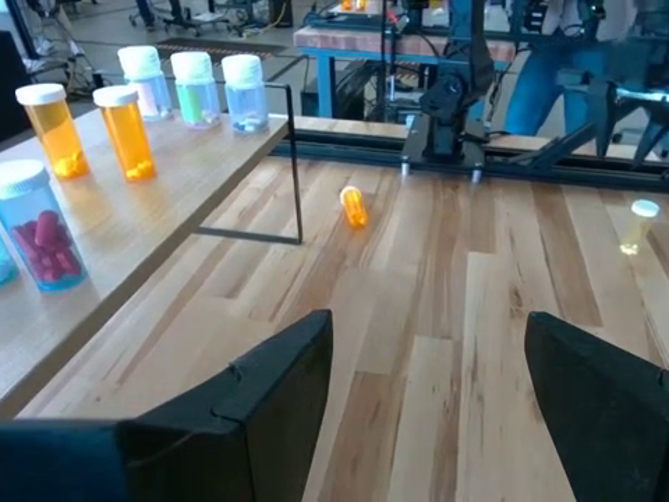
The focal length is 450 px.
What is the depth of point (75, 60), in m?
3.466
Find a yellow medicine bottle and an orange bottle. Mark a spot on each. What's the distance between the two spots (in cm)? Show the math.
Yellow medicine bottle: at (117, 96), depth ≈ 30.1 cm
Orange bottle: at (353, 200), depth ≈ 57.9 cm
Gap across the image ≈ 13.7 cm
Depth gap = 57.9 - 30.1 = 27.8 cm
Straight-line distance = sqrt(gap across the image^2 + depth gap^2) = sqrt(13.7^2 + 27.8^2) = 31.0 cm
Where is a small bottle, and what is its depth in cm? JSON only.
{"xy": [42, 96], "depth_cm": 30.0}
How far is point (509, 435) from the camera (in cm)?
33.7
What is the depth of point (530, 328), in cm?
10.5
